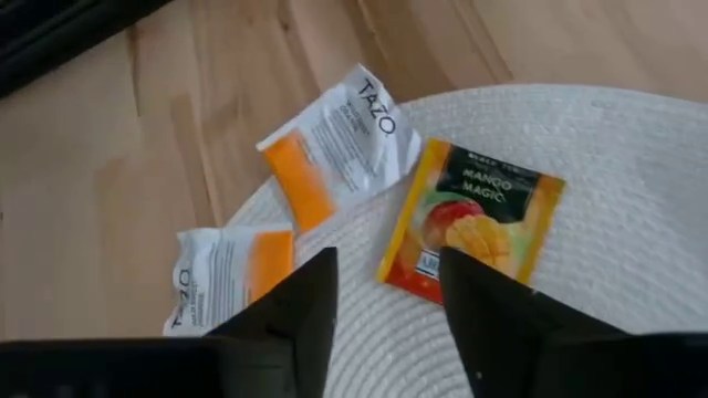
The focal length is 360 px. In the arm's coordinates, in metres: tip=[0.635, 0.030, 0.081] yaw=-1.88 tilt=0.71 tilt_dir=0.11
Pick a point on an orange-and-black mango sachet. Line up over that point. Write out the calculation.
Orange-and-black mango sachet: pixel (471, 221)
Spot straight below the gripper: (429, 277)
Gap right in the image ≈ 0.022 m
Gap up in the image ≈ 0.026 m
Image right, in the arm's axes = (cos(yaw), sin(yaw)) = (cos(-1.88), sin(-1.88)) = (-0.304, -0.953)
Image up, in the arm's axes = (-sin(yaw), cos(yaw)) = (0.953, -0.304)
Move = gap right * image right + gap up * image up = 0.022 * (-0.304, -0.953) + 0.026 * (0.953, -0.304) = (0.018, -0.029) m
Target = tip + move = (0.635, 0.030) + (0.018, -0.029) = (0.653, 0.001) m
Length of the move = sqrt(0.018^2 + (-0.029)^2) = 0.034 m
Lined up before the move (within 0.02 m)? 0.034 >= 0.02, so no
